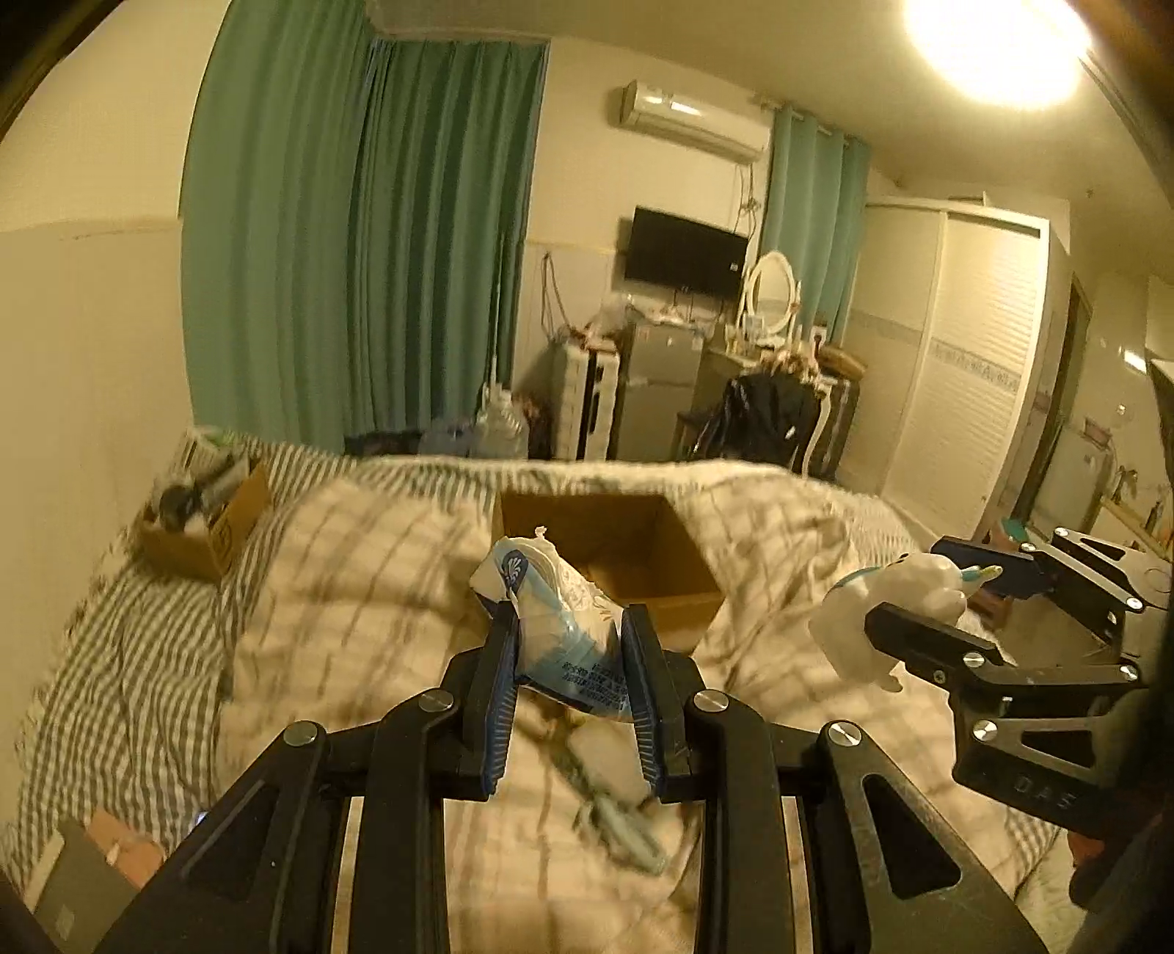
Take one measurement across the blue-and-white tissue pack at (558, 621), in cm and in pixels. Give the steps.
Physical size ≈ 5.1 cm
Edges: (518, 537), (604, 717)
Size in pixels = √((604 - 518)² + (717 - 537)²) = 199 px
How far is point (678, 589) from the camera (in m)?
0.520
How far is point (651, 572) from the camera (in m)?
0.587
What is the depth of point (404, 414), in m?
2.454
